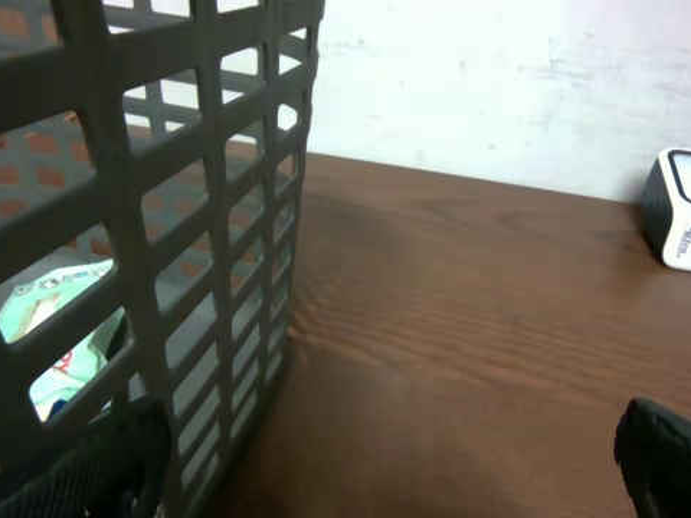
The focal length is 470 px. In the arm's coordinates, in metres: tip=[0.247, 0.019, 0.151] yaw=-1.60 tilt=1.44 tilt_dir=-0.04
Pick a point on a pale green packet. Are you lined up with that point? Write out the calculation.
Pale green packet: at (39, 297)
Spot straight below the gripper: below the image
Gap right in the image: about -0.203 m
Gap up in the image: about 0.161 m
Image right, in the arm's axes = (cos(yaw), sin(yaw)) = (cos(-1.60), sin(-1.60)) = (-0.029, -1.000)
Image up, in the arm's axes = (-sin(yaw), cos(yaw)) = (1.000, -0.029)
Move = gap right * image right + gap up * image up = -0.203 * (-0.029, -1.000) + 0.161 * (1.000, -0.029) = (0.167, 0.198) m
Goal = tip + move = (0.247, 0.019) + (0.167, 0.198) = (0.414, 0.217) m
Distance to move = sqrt(0.167^2 + 0.198^2) = 0.259 m
Lined up (within 0.02 m)? 0.259 >= 0.02, so no
